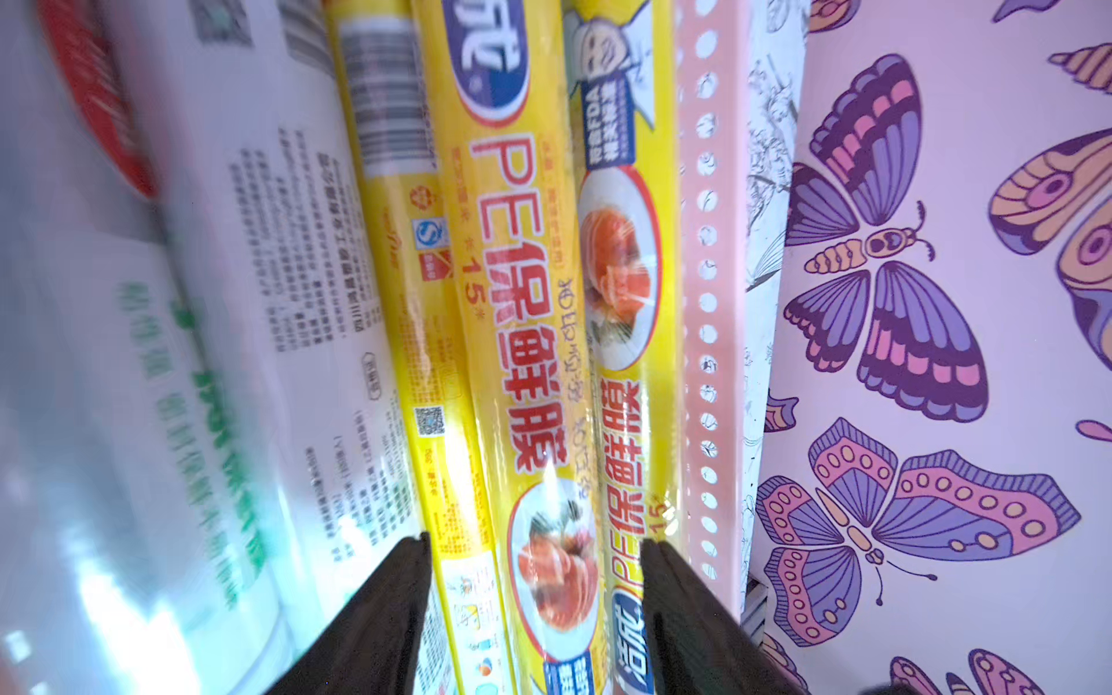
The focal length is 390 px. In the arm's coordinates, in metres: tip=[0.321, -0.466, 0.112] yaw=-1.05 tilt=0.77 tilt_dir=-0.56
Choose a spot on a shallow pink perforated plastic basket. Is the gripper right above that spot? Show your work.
Shallow pink perforated plastic basket: pixel (705, 289)
Spot straight below the gripper: (438, 480)
Error right in the image ≈ 0.103 m
Error up in the image ≈ 0.061 m
Image right, in the arm's axes = (cos(yaw), sin(yaw)) = (cos(-1.05), sin(-1.05)) = (0.498, -0.867)
Image up, in the arm's axes = (-sin(yaw), cos(yaw)) = (0.867, 0.498)
Move = error right × image right + error up × image up = 0.103 × (0.498, -0.867) + 0.061 × (0.867, 0.498) = (0.104, -0.059) m
Target = tip + move = (0.321, -0.466) + (0.104, -0.059) = (0.425, -0.525) m
Length of the move = √(0.104² + (-0.059)²) = 0.120 m
Lined up (within 0.02 m)? 0.120 ≥ 0.02, so no
